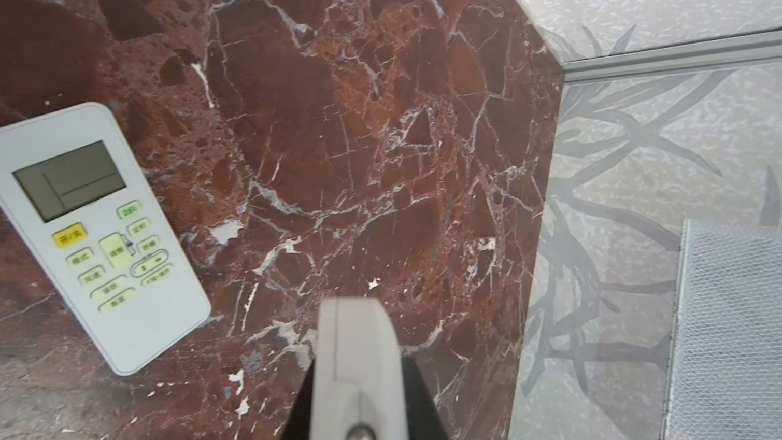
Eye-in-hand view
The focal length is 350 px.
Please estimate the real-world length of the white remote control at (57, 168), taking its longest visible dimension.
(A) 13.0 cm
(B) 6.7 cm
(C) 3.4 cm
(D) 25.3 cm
(A) 13.0 cm

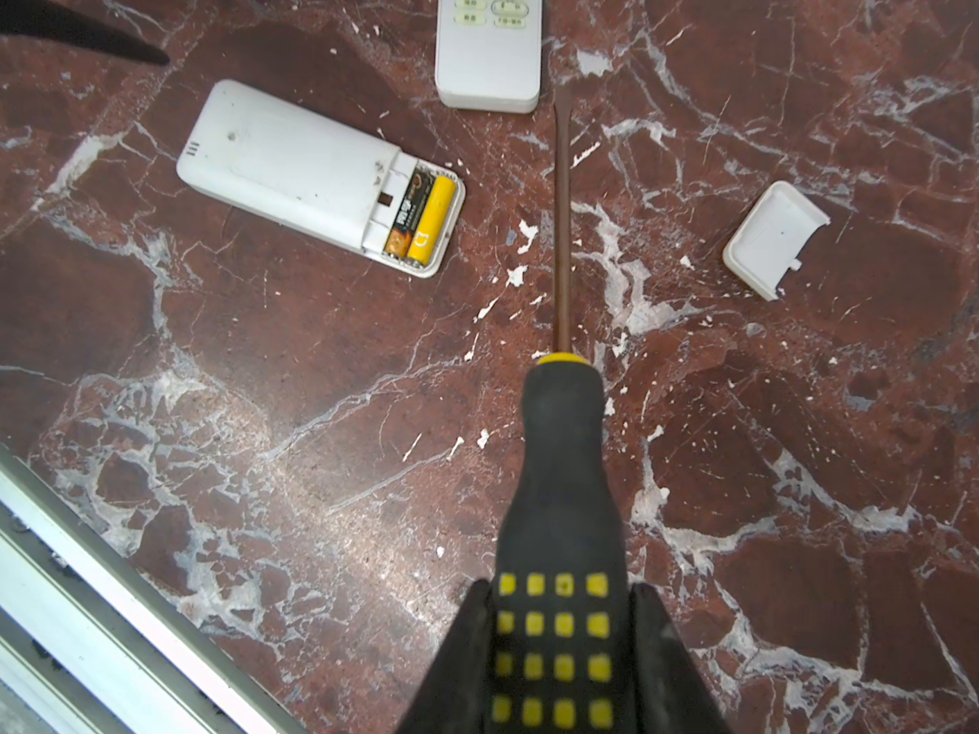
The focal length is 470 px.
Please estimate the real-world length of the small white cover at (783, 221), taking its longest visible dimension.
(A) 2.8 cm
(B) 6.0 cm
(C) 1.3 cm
(B) 6.0 cm

